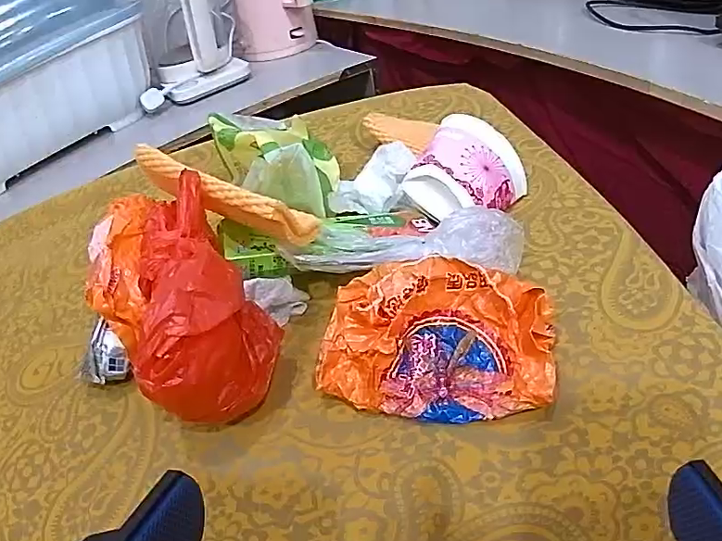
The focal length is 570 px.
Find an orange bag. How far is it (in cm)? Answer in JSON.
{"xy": [437, 338], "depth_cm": 31.5}
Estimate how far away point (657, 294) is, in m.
0.361
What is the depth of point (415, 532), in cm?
26.2
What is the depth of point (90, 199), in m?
0.564
